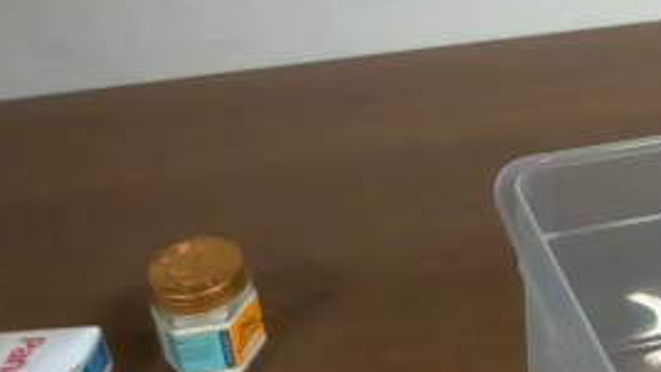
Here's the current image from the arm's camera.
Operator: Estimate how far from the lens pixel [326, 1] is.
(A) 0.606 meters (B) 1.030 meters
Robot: A
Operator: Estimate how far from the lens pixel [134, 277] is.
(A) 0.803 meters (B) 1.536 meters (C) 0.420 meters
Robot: C
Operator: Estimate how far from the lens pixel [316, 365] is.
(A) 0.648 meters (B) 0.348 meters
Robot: B
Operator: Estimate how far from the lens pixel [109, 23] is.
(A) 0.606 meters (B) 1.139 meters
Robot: A
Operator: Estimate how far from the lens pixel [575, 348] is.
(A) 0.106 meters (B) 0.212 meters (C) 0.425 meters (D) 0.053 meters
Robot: B
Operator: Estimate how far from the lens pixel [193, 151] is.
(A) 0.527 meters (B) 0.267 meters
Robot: A
